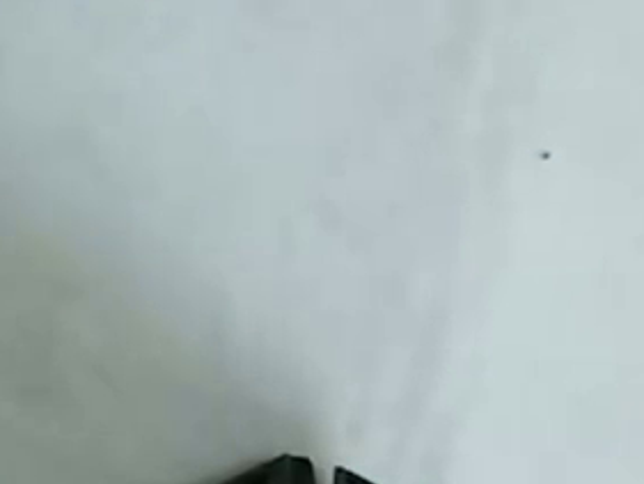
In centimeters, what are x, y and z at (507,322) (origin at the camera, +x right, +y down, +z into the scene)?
(2.3, 1.0, 12.5)

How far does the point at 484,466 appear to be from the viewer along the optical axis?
0.125 m

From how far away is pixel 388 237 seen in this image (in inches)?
4.76

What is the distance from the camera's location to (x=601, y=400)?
0.128 meters

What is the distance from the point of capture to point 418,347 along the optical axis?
0.122m

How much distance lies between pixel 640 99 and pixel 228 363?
0.059 metres

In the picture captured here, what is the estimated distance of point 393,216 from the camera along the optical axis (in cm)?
12.1

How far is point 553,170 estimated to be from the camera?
4.92 inches

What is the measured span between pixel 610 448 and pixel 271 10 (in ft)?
0.223

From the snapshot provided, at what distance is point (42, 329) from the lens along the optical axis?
0.112 meters

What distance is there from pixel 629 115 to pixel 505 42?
1.8 cm

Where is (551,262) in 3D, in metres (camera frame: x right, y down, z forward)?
(0.028, 0.002, 0.126)

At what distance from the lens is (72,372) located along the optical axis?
0.113m

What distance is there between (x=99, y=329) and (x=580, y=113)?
6.2 cm

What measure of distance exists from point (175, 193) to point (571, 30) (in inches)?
1.99

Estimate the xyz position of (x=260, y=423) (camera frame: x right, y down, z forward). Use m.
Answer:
(-0.007, 0.021, 0.118)

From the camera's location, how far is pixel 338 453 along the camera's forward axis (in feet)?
0.397
